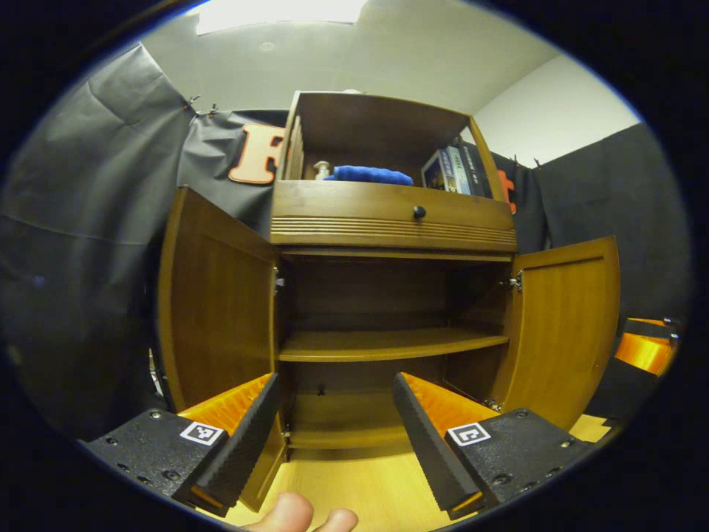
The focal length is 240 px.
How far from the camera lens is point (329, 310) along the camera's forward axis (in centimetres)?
73.6

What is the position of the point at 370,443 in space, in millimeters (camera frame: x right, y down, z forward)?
(49, 486, 416)

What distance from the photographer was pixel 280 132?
30.44 inches

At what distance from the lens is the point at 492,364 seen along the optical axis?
504 millimetres

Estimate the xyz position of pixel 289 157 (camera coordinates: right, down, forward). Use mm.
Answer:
(-151, -293, 492)

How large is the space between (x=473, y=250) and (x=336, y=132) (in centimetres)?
62.6

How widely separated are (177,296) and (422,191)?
0.46m

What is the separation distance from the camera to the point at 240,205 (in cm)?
70.4

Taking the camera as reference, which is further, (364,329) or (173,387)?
(364,329)

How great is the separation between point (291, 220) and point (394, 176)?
24.5cm

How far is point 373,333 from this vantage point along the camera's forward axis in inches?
24.58

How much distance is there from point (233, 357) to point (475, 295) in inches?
25.16

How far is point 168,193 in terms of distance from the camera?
50.4 centimetres

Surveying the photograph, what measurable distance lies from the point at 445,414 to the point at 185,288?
19.5cm

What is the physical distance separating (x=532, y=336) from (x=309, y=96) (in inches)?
36.17

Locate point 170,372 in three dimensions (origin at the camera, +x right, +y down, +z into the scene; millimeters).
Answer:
(-133, 89, 117)

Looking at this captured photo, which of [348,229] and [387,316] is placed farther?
[387,316]

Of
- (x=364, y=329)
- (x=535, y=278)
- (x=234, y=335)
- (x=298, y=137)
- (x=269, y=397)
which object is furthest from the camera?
(x=364, y=329)

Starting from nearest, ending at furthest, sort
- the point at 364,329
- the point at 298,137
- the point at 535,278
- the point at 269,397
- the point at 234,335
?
1. the point at 269,397
2. the point at 234,335
3. the point at 535,278
4. the point at 298,137
5. the point at 364,329

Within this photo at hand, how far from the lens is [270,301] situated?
1.218ft

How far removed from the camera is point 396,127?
2.162 feet

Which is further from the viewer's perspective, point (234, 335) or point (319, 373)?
point (319, 373)

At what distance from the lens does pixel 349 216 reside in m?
0.42
